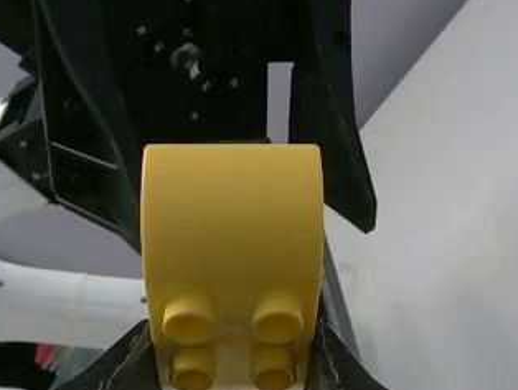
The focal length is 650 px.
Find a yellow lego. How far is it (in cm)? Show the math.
Position in the image: (230, 210)
Edge pixels: (145, 286), (319, 286)
Apparent span = 319 - 145 = 174 px
Real span ~ 3.2 cm
Distance = focal length * real span / apparent span = 650 * 3.2 / 174 = 12.0 cm
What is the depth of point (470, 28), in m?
0.636
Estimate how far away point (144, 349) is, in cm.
12.2
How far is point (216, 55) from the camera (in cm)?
27.3
